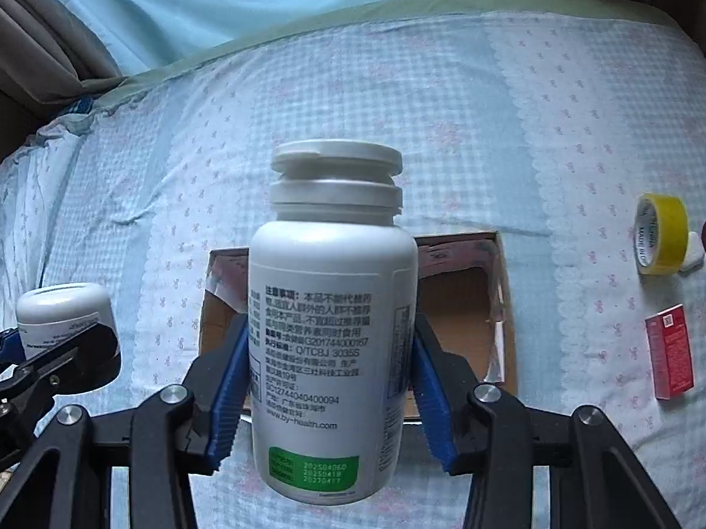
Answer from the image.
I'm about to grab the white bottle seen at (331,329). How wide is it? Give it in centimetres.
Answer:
Around 4.3 cm
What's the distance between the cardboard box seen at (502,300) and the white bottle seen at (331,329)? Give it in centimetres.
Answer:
Around 26.4 cm
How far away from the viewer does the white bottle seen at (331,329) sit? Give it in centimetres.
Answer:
Around 8.0 cm
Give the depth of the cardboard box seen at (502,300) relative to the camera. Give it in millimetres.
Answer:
Around 291 mm
